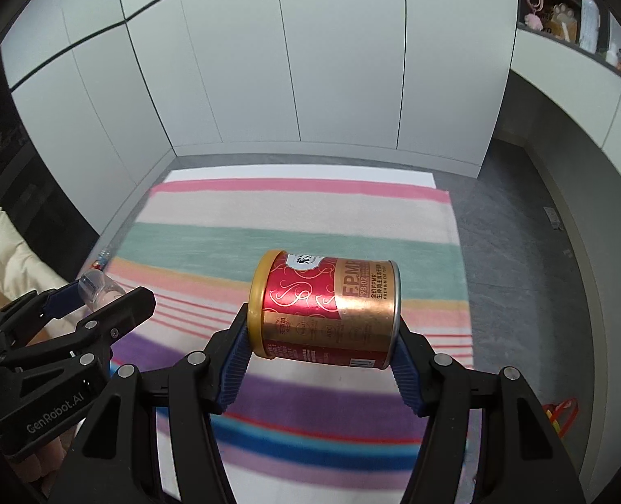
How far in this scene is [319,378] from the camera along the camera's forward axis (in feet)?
0.769

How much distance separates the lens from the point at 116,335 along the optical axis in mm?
92

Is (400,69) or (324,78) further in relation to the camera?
(324,78)

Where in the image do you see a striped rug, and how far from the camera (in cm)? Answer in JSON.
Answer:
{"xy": [299, 236], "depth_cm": 34.2}

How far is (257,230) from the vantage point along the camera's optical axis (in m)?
0.356

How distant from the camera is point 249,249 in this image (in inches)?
13.31

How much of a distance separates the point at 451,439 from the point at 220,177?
49.4 centimetres

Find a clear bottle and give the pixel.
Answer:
(96,287)

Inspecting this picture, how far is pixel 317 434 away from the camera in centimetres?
19.9

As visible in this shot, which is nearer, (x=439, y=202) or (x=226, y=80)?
(x=439, y=202)

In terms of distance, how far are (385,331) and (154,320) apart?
1.037 feet

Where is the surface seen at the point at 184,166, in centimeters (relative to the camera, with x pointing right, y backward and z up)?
(-77.3, -133.6, 51.4)

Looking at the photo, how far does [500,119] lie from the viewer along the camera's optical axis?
1.129 m

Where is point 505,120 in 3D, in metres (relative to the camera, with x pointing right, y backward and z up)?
(1.298, -1.119, 0.868)

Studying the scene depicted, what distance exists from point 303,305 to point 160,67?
1.509m

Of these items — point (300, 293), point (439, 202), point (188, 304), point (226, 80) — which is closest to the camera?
point (300, 293)

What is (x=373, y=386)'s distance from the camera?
22.3cm

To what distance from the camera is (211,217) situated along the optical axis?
1.260 ft

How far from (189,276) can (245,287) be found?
90 millimetres

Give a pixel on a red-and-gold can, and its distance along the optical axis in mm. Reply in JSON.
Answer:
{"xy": [325, 309], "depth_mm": 97}
